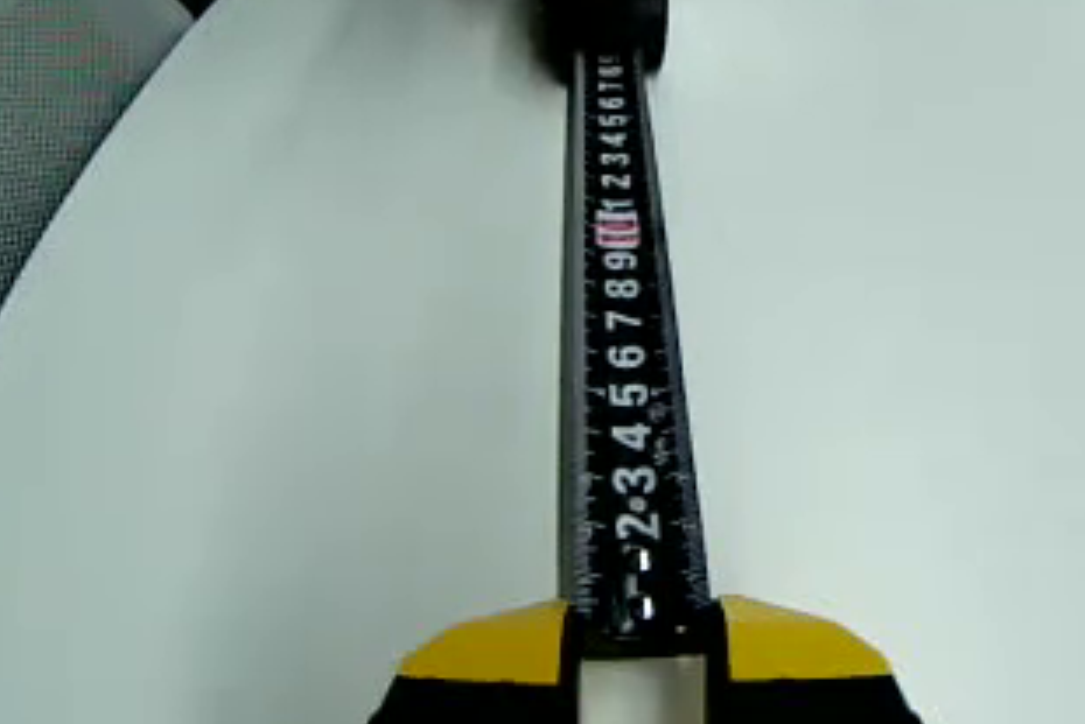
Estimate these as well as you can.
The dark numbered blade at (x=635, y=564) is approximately 2.5 centimetres in width.
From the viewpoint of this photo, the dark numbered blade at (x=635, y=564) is 12.8 centimetres away.
